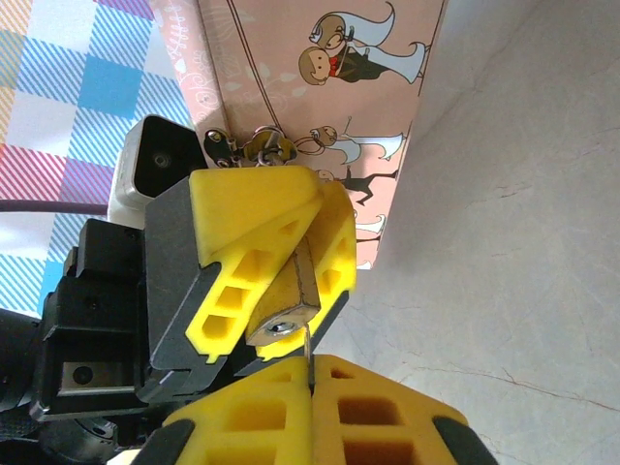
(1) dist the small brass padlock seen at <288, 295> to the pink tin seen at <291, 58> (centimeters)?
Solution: About 7.4 cm, straight-line.
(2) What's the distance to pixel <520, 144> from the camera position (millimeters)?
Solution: Somewhere near 170 mm.
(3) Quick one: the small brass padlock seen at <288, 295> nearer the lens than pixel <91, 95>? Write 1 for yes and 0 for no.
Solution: 1
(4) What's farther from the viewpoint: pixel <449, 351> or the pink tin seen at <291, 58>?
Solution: Pixel <449, 351> is further away.
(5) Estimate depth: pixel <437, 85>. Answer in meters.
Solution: Depth: 0.240 m.
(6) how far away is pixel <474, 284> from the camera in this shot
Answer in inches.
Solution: 7.1 in.
